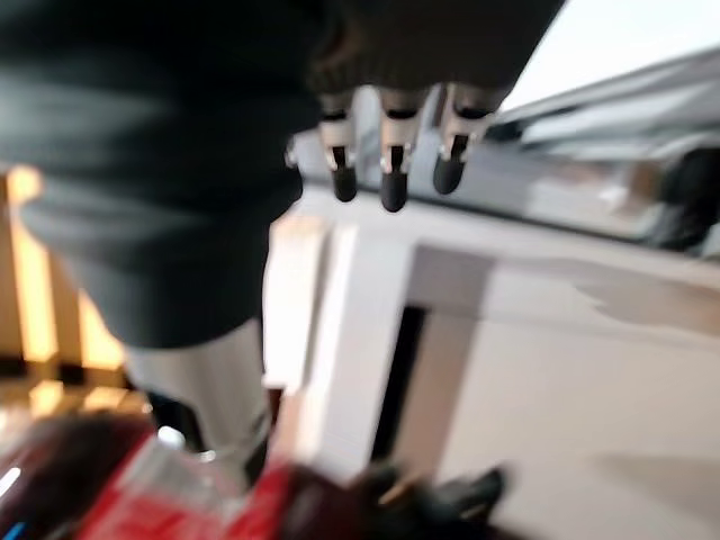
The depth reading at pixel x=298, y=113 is 6.0 centimeters.
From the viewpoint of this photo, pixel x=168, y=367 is 6.8 centimeters away.
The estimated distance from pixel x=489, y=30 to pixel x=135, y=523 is 16.3 centimeters.
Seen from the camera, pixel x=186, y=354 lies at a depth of 6.6 centimeters.
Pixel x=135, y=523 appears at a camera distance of 11.6 centimeters.
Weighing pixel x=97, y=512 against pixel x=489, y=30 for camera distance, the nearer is pixel x=489, y=30.
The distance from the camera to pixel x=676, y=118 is 19.2 centimeters.
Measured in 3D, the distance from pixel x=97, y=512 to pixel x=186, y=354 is 9.4 centimeters.
